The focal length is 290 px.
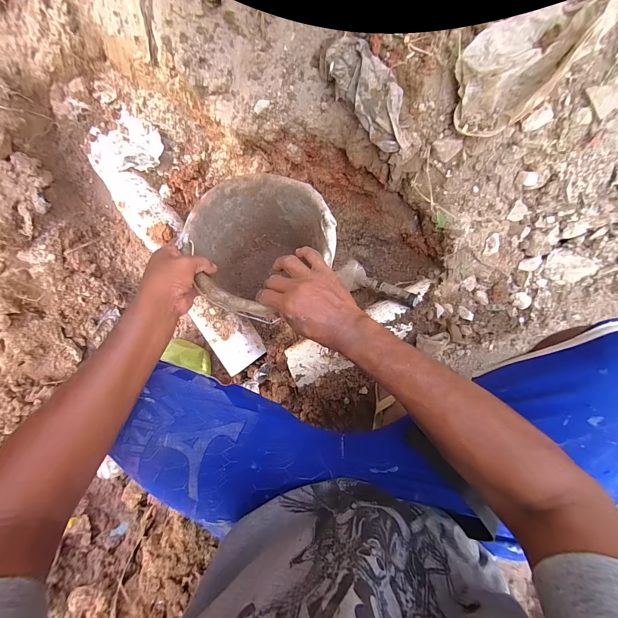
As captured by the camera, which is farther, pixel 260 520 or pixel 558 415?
pixel 260 520

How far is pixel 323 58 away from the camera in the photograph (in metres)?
0.44

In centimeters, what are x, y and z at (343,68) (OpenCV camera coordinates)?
(5.0, -35.2, 42.6)

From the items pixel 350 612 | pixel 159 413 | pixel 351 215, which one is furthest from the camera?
pixel 351 215

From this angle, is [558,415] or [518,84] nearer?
[558,415]

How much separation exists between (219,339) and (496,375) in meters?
0.55

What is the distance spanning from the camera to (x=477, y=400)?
0.28 metres

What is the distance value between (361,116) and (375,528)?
0.53 m

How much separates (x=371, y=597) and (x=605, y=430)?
0.874 feet

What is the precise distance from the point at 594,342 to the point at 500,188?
314mm

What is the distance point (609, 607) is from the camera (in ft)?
0.56

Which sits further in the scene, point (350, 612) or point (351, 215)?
point (351, 215)

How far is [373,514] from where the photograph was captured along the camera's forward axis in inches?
11.58

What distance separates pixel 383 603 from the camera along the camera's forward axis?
21.2cm

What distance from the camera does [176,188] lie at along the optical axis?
72.1 cm

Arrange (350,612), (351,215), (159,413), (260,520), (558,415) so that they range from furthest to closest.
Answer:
(351,215), (159,413), (260,520), (558,415), (350,612)

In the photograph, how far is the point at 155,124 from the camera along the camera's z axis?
2.158 feet

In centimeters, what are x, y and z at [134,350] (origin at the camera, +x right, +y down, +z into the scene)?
(-19.8, 4.7, 33.0)

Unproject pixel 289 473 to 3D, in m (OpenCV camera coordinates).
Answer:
(-0.026, 0.222, 0.393)

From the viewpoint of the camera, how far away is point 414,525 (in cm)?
29.8

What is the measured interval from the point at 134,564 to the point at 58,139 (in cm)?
93.2

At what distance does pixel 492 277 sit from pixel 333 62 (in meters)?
0.46

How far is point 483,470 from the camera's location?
0.26m
